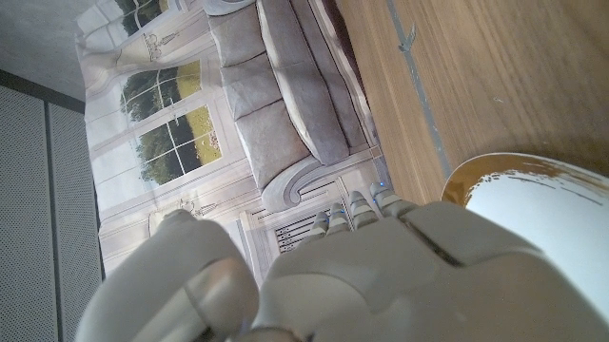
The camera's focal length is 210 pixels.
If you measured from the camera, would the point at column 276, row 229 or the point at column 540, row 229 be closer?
It's the point at column 540, row 229.

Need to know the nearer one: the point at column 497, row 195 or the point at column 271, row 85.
The point at column 497, row 195 is closer.

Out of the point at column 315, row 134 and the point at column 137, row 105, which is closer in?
Should be the point at column 315, row 134.

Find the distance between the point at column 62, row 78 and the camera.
Roughly 1187 millimetres.

